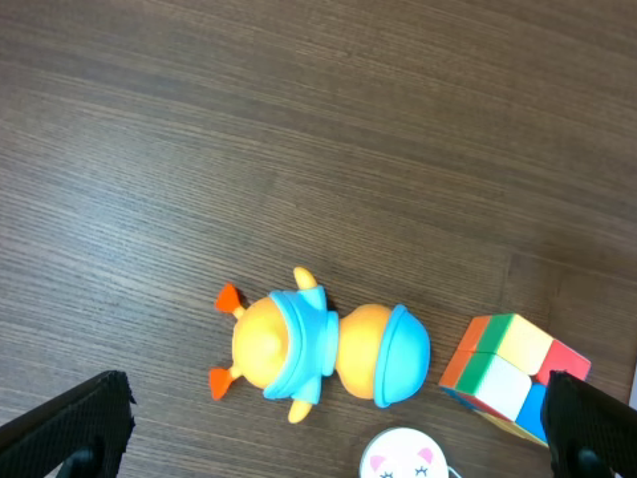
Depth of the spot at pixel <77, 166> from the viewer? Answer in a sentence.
The spot at pixel <77, 166> has a depth from the camera of 27.2 cm.
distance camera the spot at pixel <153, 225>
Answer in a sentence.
In camera coordinates, the spot at pixel <153, 225> has a depth of 26.7 cm.
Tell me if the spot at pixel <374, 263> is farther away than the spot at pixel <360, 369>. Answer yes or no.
yes
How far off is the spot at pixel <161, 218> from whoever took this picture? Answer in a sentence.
The picture puts the spot at pixel <161, 218> at a depth of 26.9 cm.
